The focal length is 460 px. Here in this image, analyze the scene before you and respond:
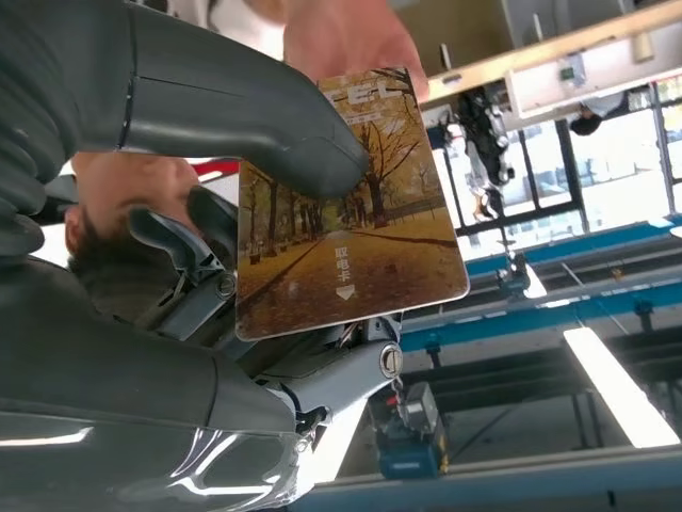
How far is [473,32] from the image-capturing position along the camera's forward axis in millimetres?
2347

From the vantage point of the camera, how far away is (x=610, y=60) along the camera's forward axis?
90.07 inches

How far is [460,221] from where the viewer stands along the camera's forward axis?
612.0cm

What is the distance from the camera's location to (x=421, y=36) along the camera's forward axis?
94.43 inches

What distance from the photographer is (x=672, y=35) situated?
2185 mm

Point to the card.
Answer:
(345, 214)

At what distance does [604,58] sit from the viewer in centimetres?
229.1
